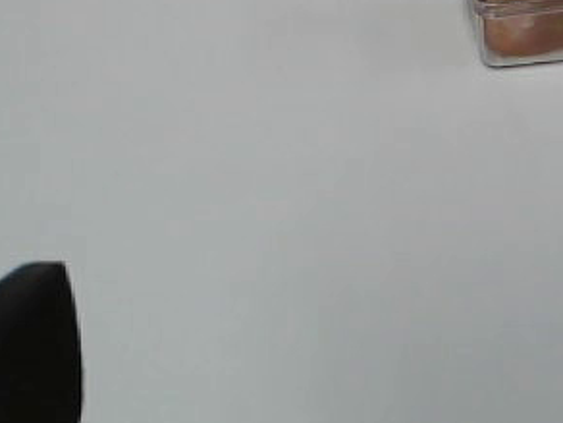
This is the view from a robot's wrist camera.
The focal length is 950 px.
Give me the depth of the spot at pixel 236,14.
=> 50.6 centimetres
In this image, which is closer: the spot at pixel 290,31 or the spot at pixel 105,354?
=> the spot at pixel 105,354
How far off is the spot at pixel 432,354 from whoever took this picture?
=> 38.7 centimetres
